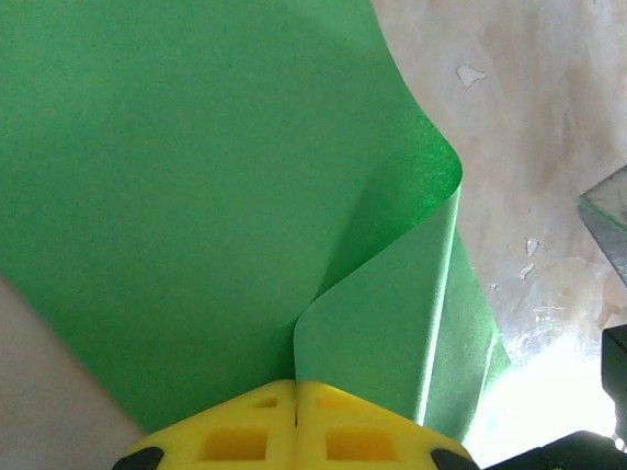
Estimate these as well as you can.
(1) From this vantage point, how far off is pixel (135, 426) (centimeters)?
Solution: Maybe 7 cm.
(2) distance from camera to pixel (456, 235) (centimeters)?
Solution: Its depth is about 13 cm.
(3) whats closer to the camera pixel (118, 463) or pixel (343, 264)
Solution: Closer: pixel (118, 463)
